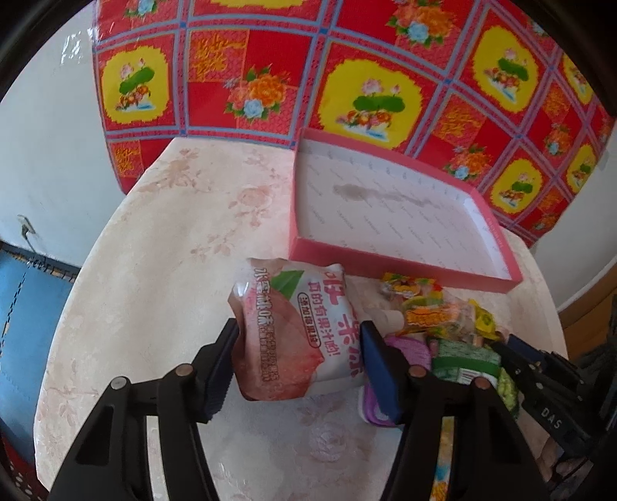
Could you check if the point at [168, 305] is closer to the camera than 7 cm?
No.
Could you check if the point at [319, 340] is closer to the camera than 25 cm?
Yes.
Could you check if the point at [451, 267] is closer to the camera than 41 cm?
Yes.
Could you check if the point at [294, 369] is closer to the camera than 23 cm?
Yes.
Could you check if the point at [205, 223] is closer to the camera than 10 cm?
No.
Could you check if the point at [195, 236] is closer to the camera than 6.6 cm?
No.
